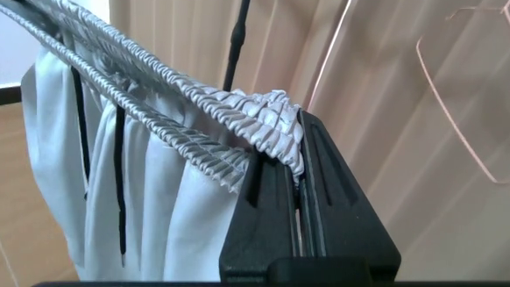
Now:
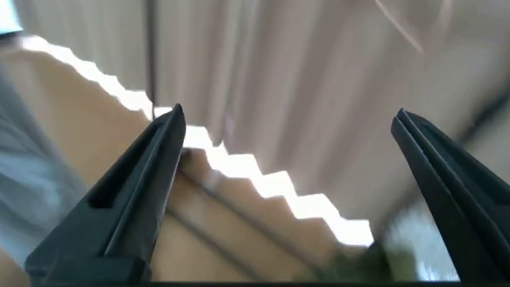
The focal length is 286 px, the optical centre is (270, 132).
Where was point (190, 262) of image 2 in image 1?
out of view
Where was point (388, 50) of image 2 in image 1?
[452, 145]
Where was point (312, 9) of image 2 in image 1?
[375, 97]
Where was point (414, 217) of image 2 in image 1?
out of view
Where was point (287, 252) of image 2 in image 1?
out of view
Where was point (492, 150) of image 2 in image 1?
out of view
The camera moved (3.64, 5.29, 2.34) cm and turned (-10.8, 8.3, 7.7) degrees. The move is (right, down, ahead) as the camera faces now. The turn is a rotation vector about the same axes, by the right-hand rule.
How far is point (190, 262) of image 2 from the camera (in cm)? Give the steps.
In image 1: out of view, so can't triangulate
Estimated depth ≈ 89.8 cm
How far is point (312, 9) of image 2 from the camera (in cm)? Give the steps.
In image 1: (375, 97)
Lens distortion: small
Corrected for the turn = (375, 97) rotated by (10.8, -8.3, -7.7) degrees = (325, 32)
Parallax in y = 32 − 9 = 23 px
Pixels from centre = 32 − 132 = -100 px
Depth = (focal length × move down − pixels from centre × move ahead) ÷ parallax = (286 × 5.29 − (-100) × 2.34) ÷ 23 = (1512.94 − (-234)) ÷ 23 = 1746.94 ÷ 23 = 76.0 cm
